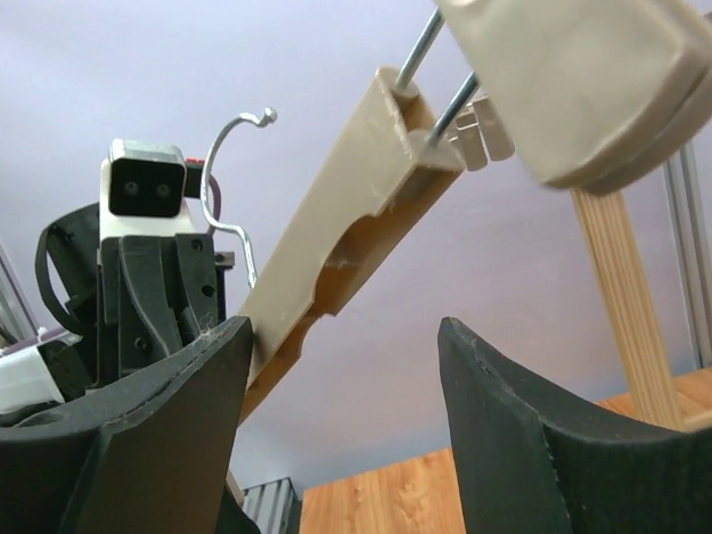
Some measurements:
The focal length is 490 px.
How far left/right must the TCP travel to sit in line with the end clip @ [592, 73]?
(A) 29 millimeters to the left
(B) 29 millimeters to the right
B
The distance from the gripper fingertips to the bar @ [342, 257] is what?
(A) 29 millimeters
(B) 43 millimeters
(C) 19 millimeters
B
